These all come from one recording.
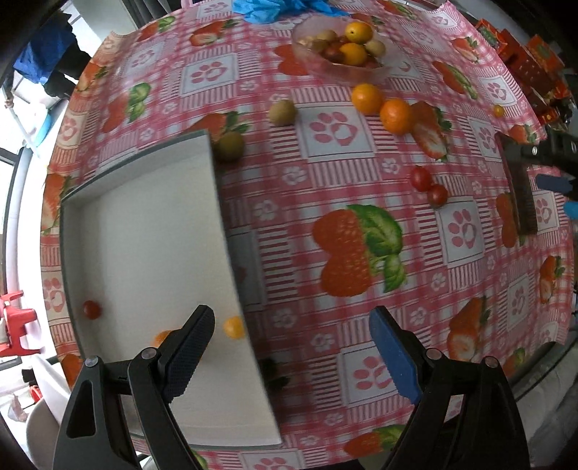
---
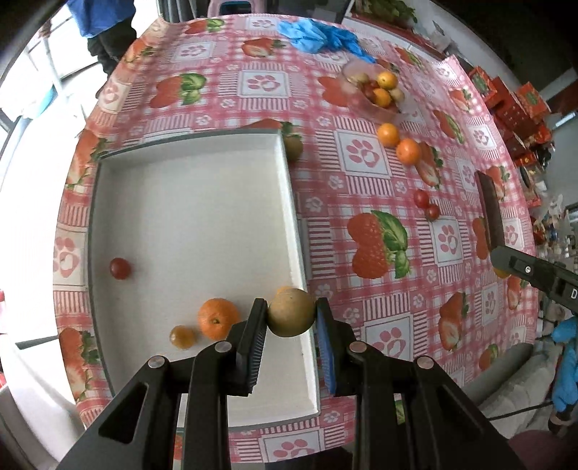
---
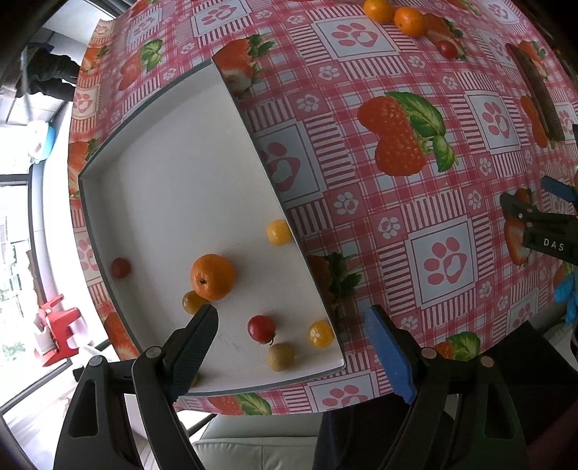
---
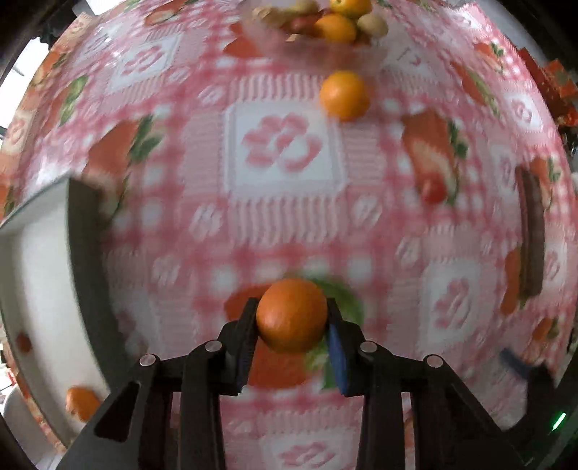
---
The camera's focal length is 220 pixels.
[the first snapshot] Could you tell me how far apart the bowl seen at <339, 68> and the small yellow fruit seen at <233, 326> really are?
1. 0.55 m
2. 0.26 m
2.
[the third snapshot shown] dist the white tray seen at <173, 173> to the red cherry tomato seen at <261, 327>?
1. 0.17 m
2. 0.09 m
1.
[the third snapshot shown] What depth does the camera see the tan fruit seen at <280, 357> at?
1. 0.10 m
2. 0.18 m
2.
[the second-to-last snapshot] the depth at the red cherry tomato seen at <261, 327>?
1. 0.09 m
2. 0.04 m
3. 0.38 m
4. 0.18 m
4.
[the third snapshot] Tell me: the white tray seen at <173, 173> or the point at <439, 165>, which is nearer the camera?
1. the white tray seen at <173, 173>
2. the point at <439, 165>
2.
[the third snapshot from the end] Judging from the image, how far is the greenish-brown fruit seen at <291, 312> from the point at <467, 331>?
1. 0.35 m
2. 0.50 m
1.
